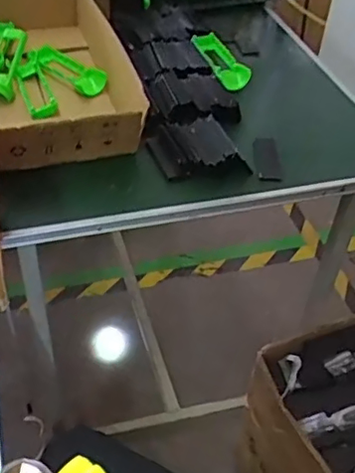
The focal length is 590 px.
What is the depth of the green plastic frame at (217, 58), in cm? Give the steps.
Endpoints: (193, 35), (245, 86)
Actual size ≈ 12.1 cm
Apparent size = sqrt((245 - 193)^2 + (86 - 35)^2) = 73 px
Distance = focal length * actual size / apparent size = 590 * 12.1 / 73 = 97.8 cm
